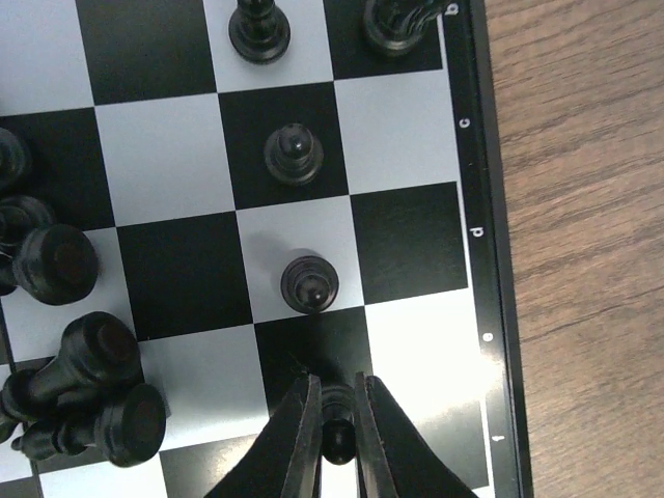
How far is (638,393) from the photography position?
5.87 inches

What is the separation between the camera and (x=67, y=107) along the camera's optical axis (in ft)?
0.34

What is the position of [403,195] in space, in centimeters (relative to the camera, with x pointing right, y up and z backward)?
(1.9, 1.6, -11.6)

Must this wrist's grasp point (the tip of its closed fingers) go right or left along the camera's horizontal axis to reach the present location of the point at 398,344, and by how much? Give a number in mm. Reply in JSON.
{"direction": "right", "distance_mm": 18}

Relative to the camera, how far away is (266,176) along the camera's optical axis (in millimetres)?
111

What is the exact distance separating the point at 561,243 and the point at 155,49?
140mm

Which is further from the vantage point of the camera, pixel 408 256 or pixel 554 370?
pixel 554 370

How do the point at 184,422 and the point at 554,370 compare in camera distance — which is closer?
the point at 184,422

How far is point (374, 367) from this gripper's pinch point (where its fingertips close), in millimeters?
26

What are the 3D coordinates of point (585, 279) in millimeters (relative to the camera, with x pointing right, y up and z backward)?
(89, -10, -143)

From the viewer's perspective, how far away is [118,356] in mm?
98

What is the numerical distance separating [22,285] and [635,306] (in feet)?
0.62

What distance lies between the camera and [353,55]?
0.11 m

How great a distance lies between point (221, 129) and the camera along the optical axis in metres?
0.11

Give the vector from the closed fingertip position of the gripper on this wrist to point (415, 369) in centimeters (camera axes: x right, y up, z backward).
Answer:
(2.3, 0.0, -2.5)

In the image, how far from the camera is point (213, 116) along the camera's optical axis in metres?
0.11

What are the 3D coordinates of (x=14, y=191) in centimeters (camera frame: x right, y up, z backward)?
(-8.3, 1.6, -10.3)

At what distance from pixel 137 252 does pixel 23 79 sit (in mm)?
52

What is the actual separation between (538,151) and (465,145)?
0.04 metres

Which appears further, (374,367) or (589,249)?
(589,249)

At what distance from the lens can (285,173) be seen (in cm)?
10.5

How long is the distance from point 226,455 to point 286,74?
10.8 centimetres

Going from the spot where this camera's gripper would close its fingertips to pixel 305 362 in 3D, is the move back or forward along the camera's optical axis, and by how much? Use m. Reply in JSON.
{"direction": "forward", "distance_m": 0.021}

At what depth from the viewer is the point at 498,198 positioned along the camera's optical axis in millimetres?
120

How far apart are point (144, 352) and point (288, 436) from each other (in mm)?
64
